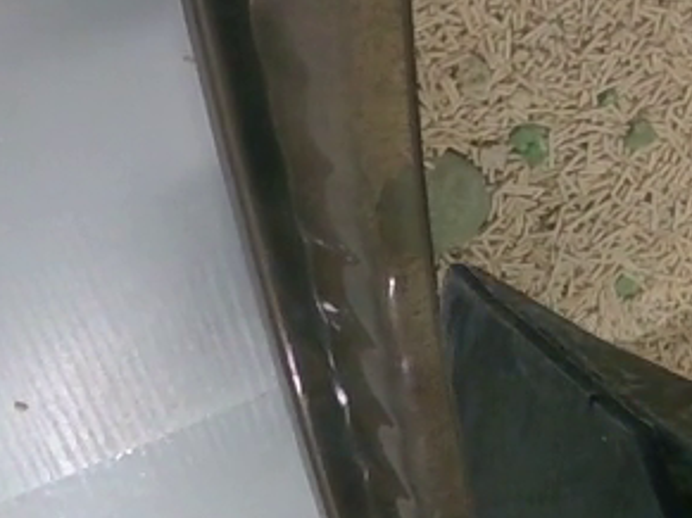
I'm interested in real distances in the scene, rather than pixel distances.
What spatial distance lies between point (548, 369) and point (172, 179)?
16.3 centimetres

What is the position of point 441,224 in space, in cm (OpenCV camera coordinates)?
(2.6, -1.0, 26.4)

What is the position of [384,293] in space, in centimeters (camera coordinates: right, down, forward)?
(0.7, 0.7, 19.0)

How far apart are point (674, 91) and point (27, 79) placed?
0.18 metres

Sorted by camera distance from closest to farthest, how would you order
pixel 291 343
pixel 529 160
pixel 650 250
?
pixel 291 343, pixel 529 160, pixel 650 250

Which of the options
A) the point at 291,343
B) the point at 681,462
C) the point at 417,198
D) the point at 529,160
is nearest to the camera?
the point at 681,462

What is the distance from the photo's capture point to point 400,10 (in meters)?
0.16

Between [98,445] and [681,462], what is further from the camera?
[98,445]

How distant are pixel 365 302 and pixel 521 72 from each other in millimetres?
95

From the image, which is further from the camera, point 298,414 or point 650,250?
point 650,250

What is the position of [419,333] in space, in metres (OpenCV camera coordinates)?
(0.014, 0.015, 0.192)

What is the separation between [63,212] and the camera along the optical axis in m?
0.25

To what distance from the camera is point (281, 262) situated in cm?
19.9

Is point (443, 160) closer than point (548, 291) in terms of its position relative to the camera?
Yes

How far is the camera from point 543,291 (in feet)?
0.93

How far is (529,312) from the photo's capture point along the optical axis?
0.415 feet

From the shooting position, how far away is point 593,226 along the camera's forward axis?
0.917 feet

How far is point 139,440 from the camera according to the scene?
0.27 m

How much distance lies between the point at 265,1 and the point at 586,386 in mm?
105

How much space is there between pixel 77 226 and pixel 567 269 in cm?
14.1

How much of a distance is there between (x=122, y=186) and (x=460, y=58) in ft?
0.32

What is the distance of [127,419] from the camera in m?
0.27

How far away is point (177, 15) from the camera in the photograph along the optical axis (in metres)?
0.24
